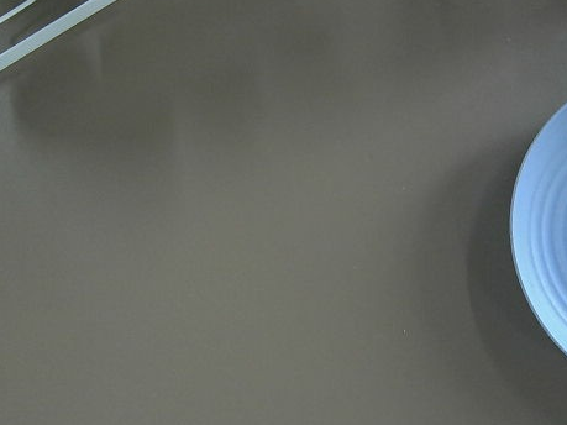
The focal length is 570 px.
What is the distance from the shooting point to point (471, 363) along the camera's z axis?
0.381 meters

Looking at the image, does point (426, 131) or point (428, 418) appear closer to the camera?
point (428, 418)

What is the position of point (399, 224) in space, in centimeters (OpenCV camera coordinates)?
(8.2, 0.8, 40.1)

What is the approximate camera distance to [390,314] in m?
0.391

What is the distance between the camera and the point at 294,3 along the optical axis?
43.4cm

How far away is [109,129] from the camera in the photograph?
429 millimetres

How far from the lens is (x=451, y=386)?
0.380 meters

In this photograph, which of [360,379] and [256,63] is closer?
[360,379]

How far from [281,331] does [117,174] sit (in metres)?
0.163

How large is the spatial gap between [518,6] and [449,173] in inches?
5.39

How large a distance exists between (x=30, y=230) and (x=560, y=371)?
0.382m

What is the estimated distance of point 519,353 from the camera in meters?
0.380

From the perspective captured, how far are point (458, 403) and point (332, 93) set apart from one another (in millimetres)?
234

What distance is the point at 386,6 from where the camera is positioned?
428 mm

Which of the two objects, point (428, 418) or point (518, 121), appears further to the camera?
point (518, 121)

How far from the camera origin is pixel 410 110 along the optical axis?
1.358 feet

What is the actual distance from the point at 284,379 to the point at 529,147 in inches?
9.37

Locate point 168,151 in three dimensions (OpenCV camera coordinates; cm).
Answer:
(-8.3, -4.4, 42.3)

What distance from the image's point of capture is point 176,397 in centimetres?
39.3

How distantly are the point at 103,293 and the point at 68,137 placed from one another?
0.117 meters

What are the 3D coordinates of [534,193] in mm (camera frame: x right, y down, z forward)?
(170, -13, 382)
